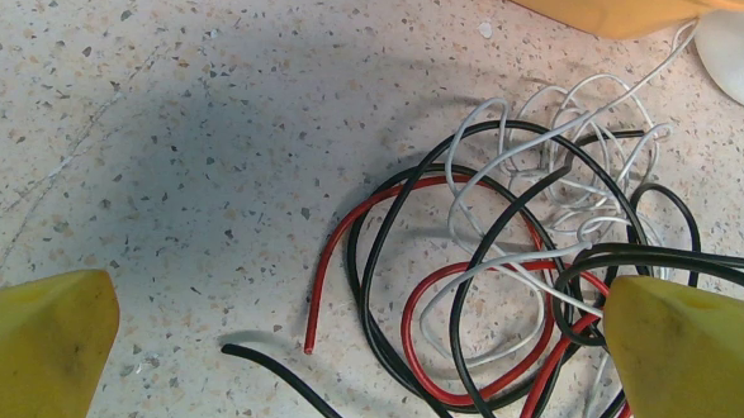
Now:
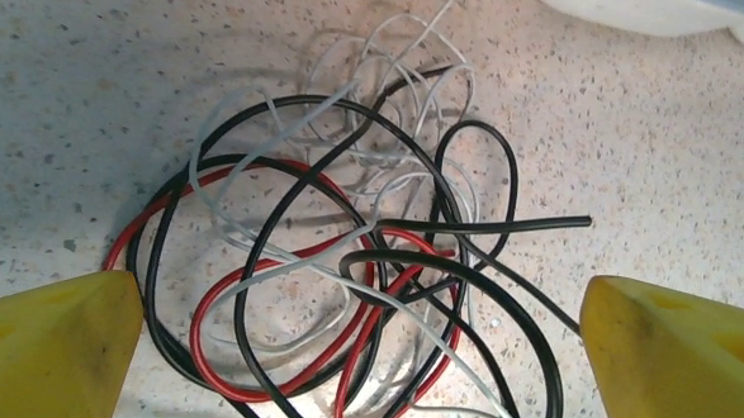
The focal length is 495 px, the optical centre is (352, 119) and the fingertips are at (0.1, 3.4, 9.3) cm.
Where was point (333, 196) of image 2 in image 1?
[534, 224]
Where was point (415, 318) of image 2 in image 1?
[587, 369]
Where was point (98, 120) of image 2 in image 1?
[343, 113]
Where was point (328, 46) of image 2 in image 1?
[532, 92]
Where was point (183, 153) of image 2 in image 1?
[404, 157]
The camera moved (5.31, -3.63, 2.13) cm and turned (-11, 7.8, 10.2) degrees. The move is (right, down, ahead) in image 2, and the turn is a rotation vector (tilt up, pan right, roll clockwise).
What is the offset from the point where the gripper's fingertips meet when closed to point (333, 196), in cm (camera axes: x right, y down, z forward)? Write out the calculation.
In image 1: (534, 224)
Lens distortion: small
Without the rotation = (534, 224) rotated by (11, -7.8, -10.2) degrees = (465, 100)
Shift in x = 465 - 333 = 132 px
Pixels from centre = 465 - 352 = 113 px
Depth = (focal length · move right - pixels from centre · move ahead) / shift = (495 · 5.31 - 113 · 2.13) / 132 = (2628.45 - 240.69) / 132 = 2387.76 / 132 = 18.1 cm
Right of the camera = (x - centre x) · depth / focal length = (333 - 352) · 18.1 / 495 = -0.7 cm
Down from the camera = (y - centre y) · depth / focal length = (196 - 119) · 18.1 / 495 = 2.8 cm
Offset = (right, down, depth) - fingertips = (-0.7, 2.8, 18.1) - (0.1, 3.4, 9.3) = (-0.8, -0.6, 8.8) cm
Between the fingers? no
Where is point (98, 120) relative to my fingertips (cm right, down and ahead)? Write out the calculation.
In image 1: (343, 113)
Lens distortion: small
Without the rotation = (343, 113) rotated by (11, -7.8, -10.2) degrees = (265, 24)
Shift in x = 265 - 98 = 167 px
Pixels from centre = 265 - 352 = -87 px
Depth = (focal length · move right - pixels from centre · move ahead) / shift = (495 · 5.31 - (-87) · 2.13) / 167 = (2628.45 - (-185.31)) / 167 = 2813.76 / 167 = 16.8 cm
Right of the camera = (x - centre x) · depth / focal length = (98 - 352) · 16.8 / 495 = -8.6 cm
Down from the camera = (y - centre y) · depth / focal length = (120 - 119) · 16.8 / 495 = 0.0 cm
Offset = (right, down, depth) - fingertips = (-8.6, 0.0, 16.8) - (0.1, 3.4, 9.3) = (-8.7, -3.4, 7.5) cm
Between the fingers? no
